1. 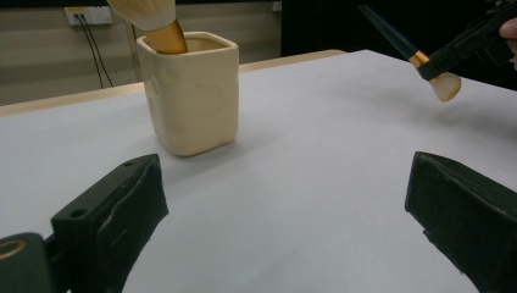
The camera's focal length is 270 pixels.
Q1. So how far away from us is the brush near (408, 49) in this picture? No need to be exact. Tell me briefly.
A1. Somewhere near 35 cm.

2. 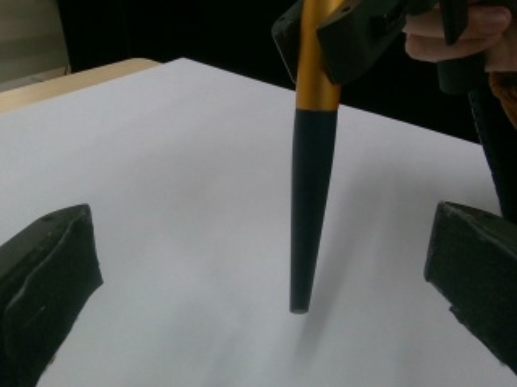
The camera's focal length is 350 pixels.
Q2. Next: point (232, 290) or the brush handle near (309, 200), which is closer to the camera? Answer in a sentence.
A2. The brush handle near (309, 200) is in front.

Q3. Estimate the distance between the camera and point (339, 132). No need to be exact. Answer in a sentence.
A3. I'd say 46 cm.

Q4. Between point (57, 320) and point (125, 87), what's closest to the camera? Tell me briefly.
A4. Point (57, 320).

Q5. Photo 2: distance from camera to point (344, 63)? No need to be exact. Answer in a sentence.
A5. It's roughly 13 cm from the lens.

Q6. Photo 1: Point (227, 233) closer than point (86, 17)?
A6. Yes.

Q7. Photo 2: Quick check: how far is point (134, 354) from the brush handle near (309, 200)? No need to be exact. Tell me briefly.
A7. About 12 cm.

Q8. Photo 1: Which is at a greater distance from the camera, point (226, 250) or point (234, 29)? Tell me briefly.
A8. Looks like point (234, 29).

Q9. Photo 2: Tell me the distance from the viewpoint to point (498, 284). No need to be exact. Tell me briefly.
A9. Roughly 7 cm.

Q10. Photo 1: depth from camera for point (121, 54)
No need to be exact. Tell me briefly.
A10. Depth: 131 cm.

